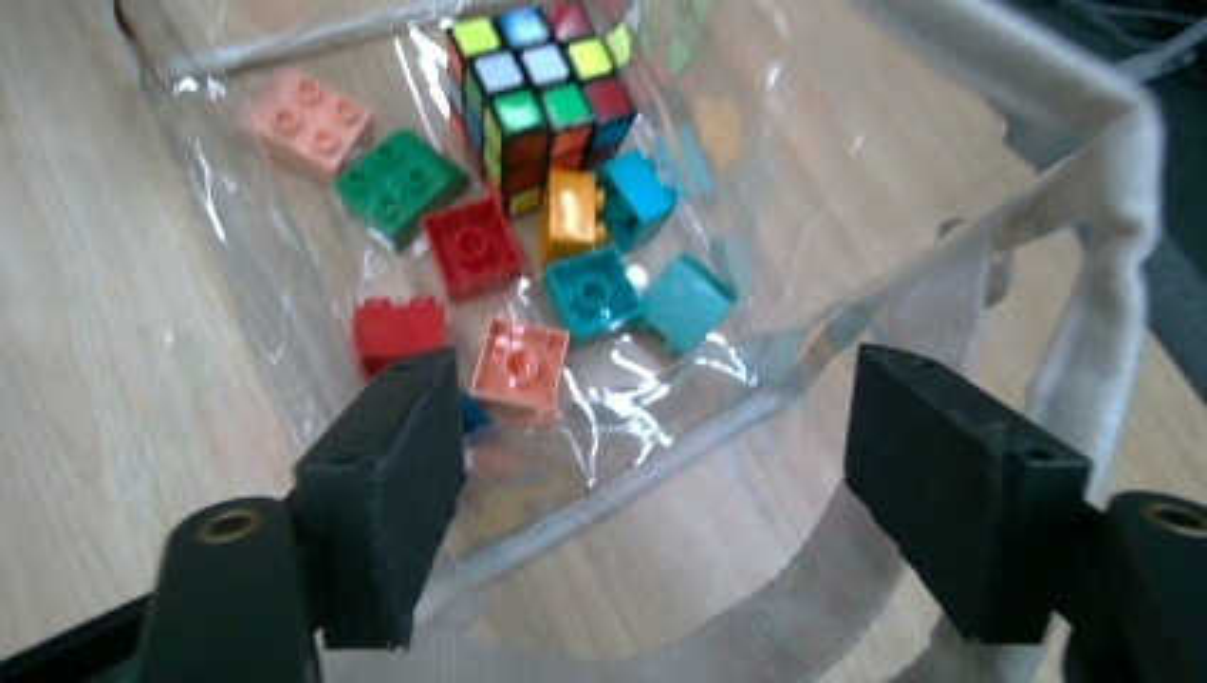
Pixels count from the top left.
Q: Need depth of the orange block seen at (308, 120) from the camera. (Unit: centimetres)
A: Around 24.6 cm.
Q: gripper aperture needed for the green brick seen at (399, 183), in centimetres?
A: Maybe 3.9 cm.
